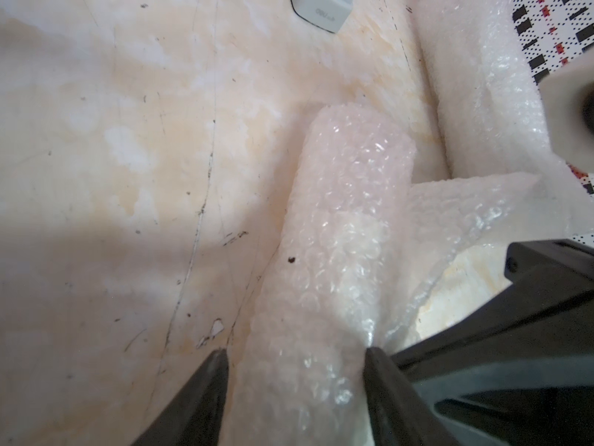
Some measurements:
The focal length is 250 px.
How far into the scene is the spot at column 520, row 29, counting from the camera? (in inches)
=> 20.8
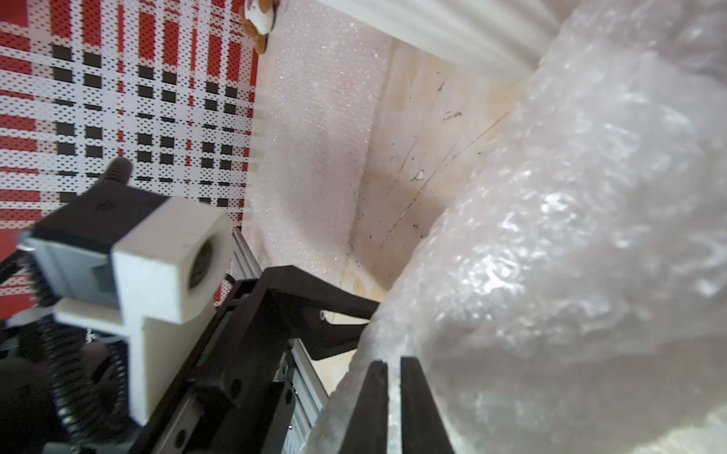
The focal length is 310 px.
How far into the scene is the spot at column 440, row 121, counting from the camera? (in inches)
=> 8.1
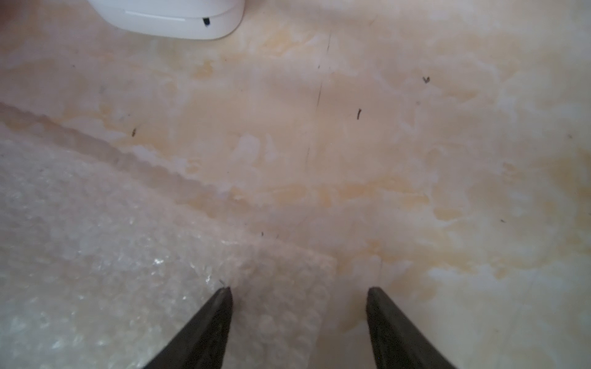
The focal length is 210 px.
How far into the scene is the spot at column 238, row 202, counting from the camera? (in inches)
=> 4.1
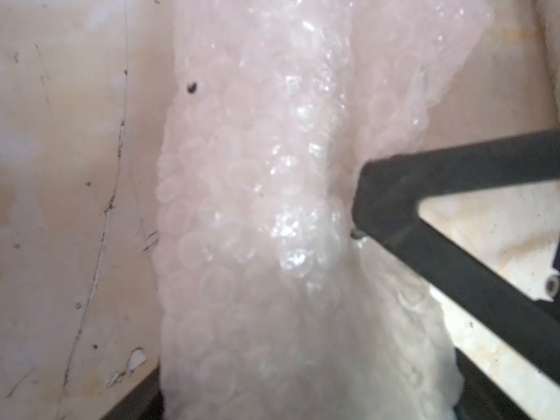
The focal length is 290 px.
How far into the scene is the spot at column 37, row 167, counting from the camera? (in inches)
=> 4.8
